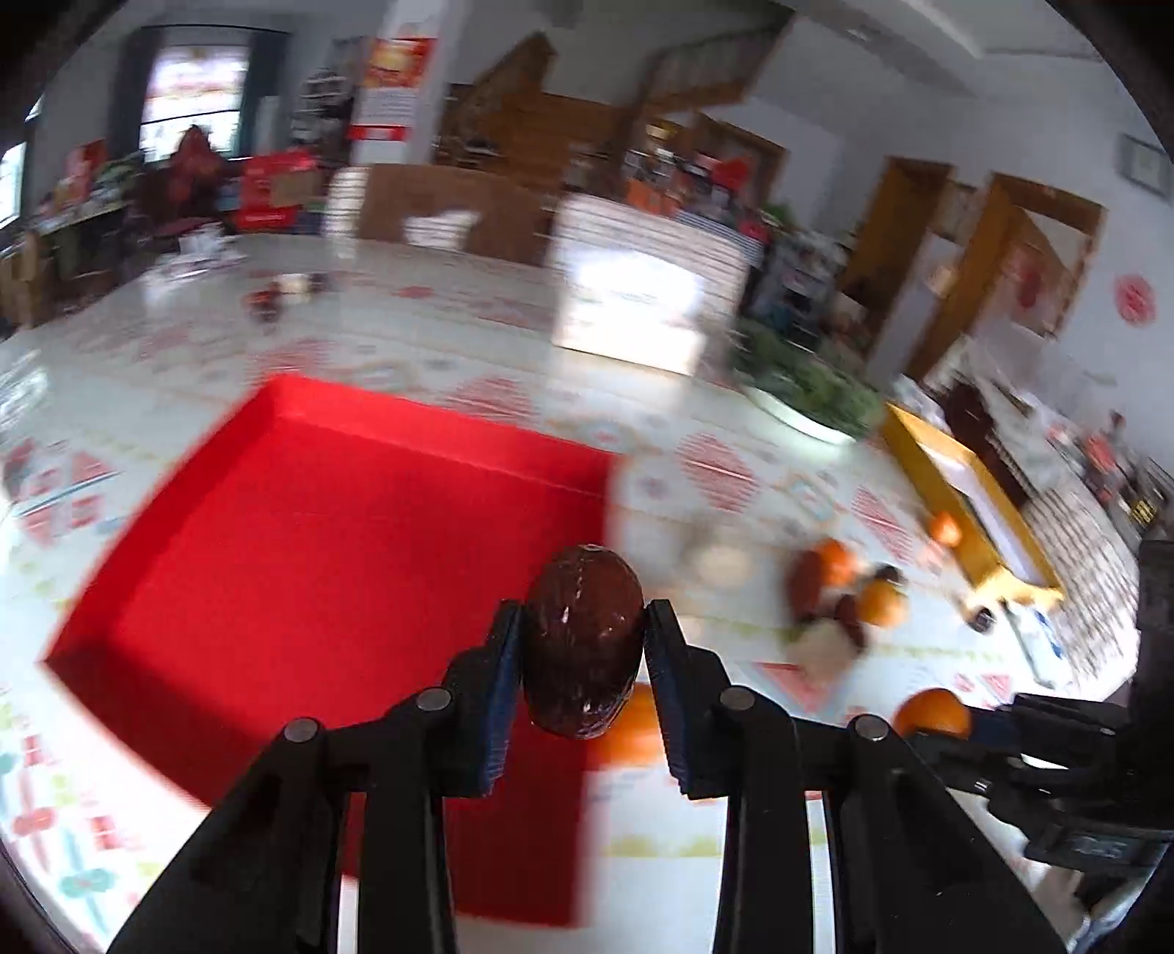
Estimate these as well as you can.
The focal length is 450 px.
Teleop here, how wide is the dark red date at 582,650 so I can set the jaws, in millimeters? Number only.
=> 30
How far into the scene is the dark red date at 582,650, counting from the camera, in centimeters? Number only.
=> 10.0
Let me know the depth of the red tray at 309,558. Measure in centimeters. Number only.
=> 19.4
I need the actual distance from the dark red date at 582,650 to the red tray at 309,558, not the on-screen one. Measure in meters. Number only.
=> 0.167
